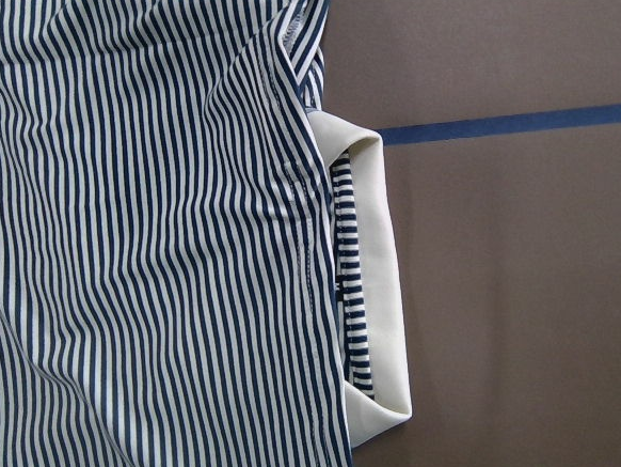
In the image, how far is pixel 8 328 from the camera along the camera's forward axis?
11.94 inches

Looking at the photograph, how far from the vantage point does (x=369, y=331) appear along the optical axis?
0.266 meters

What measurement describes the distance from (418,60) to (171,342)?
0.212 meters

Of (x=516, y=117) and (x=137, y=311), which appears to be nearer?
(x=516, y=117)

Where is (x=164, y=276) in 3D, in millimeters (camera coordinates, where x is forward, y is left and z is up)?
(285, 83, -25)

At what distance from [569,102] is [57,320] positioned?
1.037 ft

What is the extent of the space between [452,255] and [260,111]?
0.434 ft

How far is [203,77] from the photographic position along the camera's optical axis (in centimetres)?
28.7

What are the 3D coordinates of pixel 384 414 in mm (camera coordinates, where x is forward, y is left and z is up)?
(261, -40, -96)

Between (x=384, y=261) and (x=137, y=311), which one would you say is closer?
(x=384, y=261)

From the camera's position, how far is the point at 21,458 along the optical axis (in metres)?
0.298

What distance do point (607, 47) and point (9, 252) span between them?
363 mm

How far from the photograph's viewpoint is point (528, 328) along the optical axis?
26.1cm

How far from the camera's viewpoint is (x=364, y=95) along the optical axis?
0.280 m

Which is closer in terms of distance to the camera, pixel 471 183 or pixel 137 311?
pixel 471 183

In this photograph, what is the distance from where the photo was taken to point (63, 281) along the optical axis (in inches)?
11.69

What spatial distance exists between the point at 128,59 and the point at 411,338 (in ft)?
0.759

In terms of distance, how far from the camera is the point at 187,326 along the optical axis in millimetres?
281

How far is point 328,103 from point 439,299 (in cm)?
12.7

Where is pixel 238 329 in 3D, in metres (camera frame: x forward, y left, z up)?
(0.274, 0.040, -0.053)

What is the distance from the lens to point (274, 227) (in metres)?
0.269
